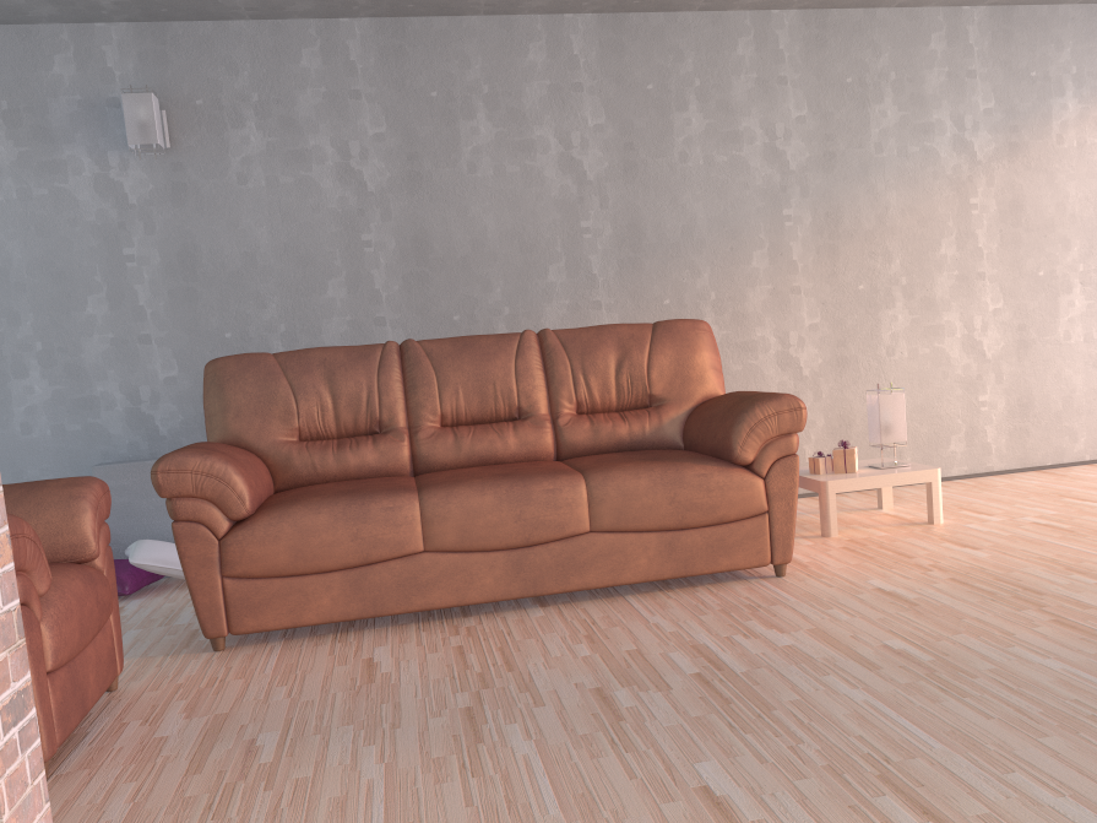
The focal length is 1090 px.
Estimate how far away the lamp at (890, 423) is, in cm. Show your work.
Edges: (885, 389), (889, 467)
Real size ≈ 34.8 cm
Apparent size = sqrt((889 - 885)^2 + (467 - 389)^2) = 78 px
Depth = focal length * real size / apparent size = 1090 * 34.8 / 78 = 486.3 cm
